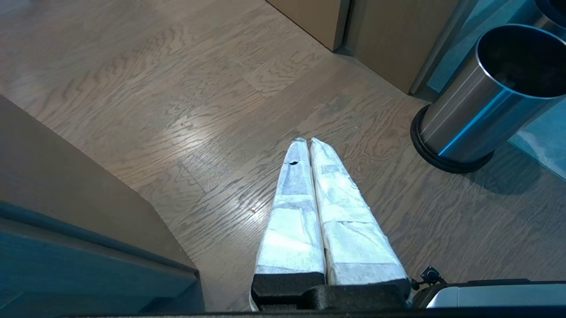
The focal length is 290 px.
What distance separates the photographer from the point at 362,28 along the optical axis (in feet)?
2.912

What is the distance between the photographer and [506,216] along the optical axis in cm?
73.8

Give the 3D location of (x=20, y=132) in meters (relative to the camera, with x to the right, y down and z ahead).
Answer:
(-0.325, -0.041, 0.351)

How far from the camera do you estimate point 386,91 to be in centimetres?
92.6

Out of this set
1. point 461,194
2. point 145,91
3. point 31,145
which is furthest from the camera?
point 145,91

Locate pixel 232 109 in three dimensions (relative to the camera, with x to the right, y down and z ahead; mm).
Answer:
(-161, -178, 910)

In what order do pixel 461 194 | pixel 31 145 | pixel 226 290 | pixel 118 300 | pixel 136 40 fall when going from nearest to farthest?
pixel 31 145, pixel 118 300, pixel 226 290, pixel 461 194, pixel 136 40

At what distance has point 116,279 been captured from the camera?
0.402 meters

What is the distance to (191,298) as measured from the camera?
674mm

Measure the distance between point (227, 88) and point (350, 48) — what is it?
445 mm

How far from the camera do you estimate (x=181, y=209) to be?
30.22 inches

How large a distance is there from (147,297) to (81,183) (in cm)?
28.2

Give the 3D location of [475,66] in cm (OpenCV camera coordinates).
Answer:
(38.8, -20.0, 57.5)

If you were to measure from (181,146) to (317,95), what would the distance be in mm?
453

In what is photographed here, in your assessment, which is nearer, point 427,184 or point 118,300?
point 118,300

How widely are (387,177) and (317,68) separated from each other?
0.444 metres

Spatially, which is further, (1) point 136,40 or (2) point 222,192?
(1) point 136,40

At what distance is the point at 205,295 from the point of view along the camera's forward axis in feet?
2.214

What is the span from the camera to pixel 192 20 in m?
1.104

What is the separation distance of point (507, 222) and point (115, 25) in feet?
4.789

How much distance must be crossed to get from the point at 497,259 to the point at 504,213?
12.9 cm

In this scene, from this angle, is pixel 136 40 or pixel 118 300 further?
pixel 136 40

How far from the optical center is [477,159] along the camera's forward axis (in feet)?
2.485
